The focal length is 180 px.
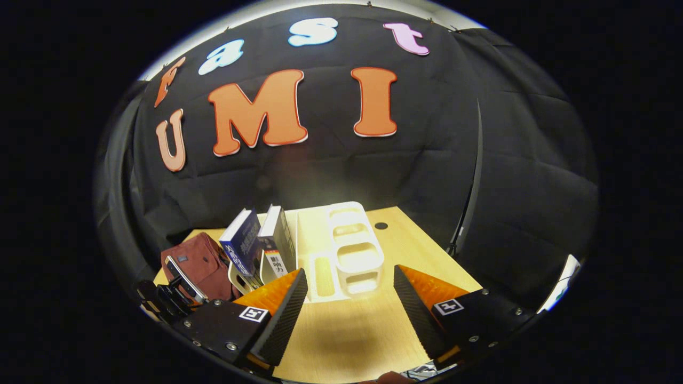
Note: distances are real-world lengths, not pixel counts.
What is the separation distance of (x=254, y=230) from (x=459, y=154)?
91.5 cm

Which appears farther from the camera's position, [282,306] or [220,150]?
[220,150]

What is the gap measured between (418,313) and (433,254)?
0.499 m

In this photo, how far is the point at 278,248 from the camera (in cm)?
31.1

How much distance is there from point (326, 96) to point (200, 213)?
788 mm

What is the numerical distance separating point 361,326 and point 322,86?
2.537 ft

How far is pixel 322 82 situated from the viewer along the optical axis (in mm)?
456

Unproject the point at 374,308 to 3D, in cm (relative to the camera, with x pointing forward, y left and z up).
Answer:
(32.6, -7.5, -30.3)

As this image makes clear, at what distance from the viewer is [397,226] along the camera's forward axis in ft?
2.187

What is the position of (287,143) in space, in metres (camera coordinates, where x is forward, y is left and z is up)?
(0.534, 0.188, 0.200)

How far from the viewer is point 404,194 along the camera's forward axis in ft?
2.529

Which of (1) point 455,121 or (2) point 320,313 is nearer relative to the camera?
(2) point 320,313

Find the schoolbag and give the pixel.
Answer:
(197, 263)

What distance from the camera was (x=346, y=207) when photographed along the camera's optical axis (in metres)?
0.481

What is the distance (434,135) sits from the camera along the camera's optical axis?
2.081ft

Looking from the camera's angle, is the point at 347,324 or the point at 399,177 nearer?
the point at 347,324

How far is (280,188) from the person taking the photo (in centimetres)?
62.6

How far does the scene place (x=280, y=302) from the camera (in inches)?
3.37
